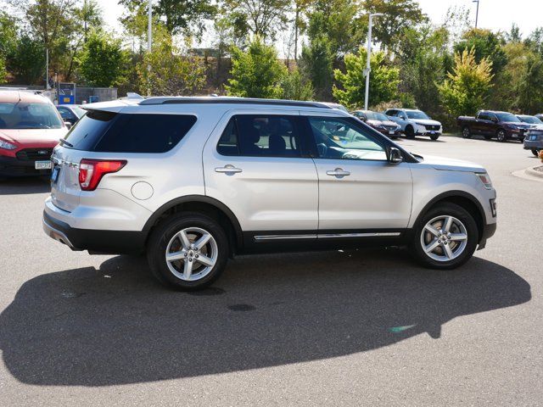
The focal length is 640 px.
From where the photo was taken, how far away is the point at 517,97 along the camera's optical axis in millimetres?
54312

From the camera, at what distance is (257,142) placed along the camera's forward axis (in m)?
6.29

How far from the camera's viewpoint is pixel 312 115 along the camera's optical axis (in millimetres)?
6559

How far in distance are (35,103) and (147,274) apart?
9.03 meters

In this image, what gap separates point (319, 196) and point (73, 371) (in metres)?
3.09

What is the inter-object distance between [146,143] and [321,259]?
268 centimetres

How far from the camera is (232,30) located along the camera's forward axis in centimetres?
6900

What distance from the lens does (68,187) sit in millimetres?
5918

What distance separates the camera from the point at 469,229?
7098 mm

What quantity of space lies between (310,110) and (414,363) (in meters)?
3.00

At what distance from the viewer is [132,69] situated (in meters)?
45.2

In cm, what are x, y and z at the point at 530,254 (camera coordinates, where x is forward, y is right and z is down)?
(802, 327, 65)

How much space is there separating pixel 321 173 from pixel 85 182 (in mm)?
2294

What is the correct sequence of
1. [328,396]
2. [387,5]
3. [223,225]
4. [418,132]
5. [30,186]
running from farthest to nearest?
[387,5], [418,132], [30,186], [223,225], [328,396]

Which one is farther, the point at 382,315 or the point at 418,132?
the point at 418,132

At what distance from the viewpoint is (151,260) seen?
591cm

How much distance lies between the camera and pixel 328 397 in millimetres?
3941

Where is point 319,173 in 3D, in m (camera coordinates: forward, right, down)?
(6.40, 0.48, -0.30)

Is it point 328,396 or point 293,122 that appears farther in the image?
point 293,122

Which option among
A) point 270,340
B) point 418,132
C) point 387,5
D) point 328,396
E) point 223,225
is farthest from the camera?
point 387,5

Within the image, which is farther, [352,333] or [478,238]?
[478,238]

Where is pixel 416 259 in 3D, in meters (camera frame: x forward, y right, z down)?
(7.12, 1.62, 0.63)

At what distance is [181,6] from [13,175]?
5819 centimetres
